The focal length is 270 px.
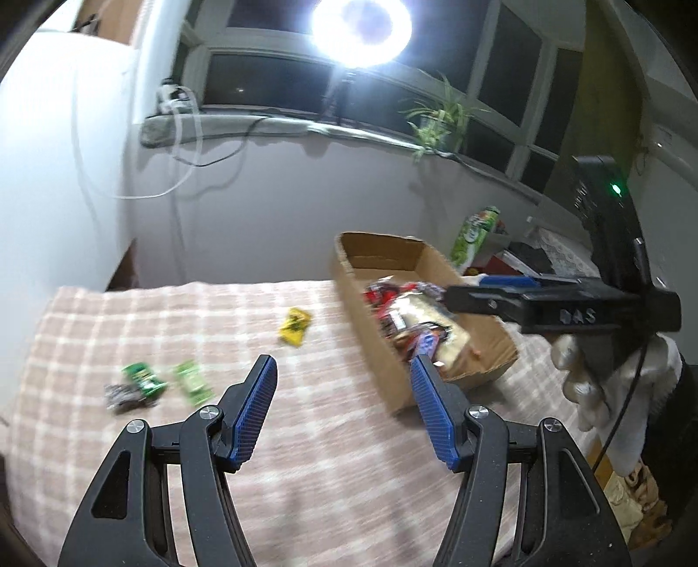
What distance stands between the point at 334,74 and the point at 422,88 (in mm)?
523

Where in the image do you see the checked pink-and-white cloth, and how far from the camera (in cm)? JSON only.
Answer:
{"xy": [183, 314], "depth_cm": 27.0}

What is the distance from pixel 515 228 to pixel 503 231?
20.2 centimetres

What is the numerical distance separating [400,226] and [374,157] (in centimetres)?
25.6

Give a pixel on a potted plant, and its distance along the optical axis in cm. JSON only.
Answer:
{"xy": [441, 122], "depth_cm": 61.8}

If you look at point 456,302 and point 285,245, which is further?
point 285,245

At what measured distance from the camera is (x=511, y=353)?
265 mm

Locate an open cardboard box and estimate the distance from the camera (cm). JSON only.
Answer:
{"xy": [375, 249], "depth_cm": 41.8}

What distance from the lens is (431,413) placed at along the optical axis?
85 mm

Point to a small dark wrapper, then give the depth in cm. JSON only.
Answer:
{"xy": [124, 395], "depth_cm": 16.7}

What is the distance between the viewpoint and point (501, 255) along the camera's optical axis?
881 millimetres

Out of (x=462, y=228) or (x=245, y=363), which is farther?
(x=462, y=228)

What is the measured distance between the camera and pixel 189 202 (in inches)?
22.72

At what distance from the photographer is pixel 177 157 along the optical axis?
48.9 centimetres

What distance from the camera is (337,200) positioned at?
2.351 feet

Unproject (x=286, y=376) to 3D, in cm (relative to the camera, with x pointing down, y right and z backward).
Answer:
(8.4, -5.7, -25.0)

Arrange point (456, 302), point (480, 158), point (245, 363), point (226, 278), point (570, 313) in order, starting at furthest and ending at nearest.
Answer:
point (480, 158) → point (226, 278) → point (245, 363) → point (456, 302) → point (570, 313)

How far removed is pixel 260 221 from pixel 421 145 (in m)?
0.51

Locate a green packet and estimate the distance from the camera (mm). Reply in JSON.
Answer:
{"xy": [144, 380], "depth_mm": 189}

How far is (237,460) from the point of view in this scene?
0.201 ft

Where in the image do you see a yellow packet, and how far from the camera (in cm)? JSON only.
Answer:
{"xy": [295, 326], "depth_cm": 29.4}

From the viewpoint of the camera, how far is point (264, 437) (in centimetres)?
19.4

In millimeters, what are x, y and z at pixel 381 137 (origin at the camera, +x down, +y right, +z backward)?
(-413, 101, -638)
